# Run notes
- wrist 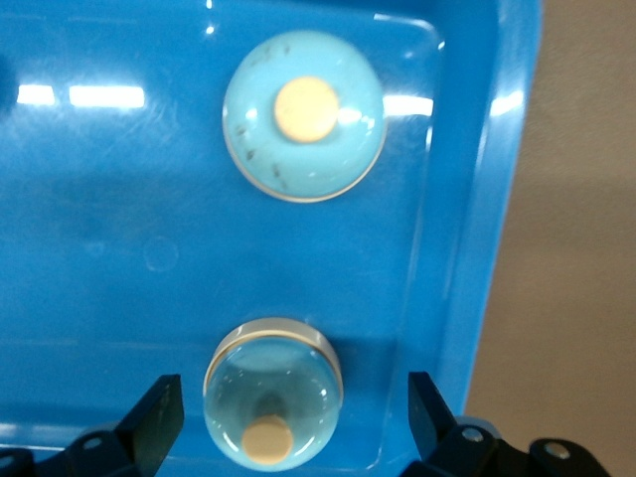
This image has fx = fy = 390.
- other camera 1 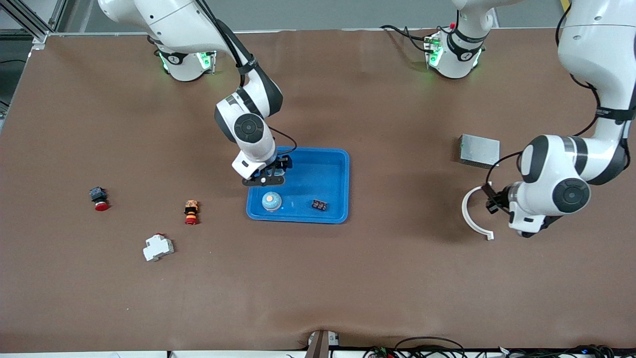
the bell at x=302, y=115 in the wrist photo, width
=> It's about 5.6 cm across.
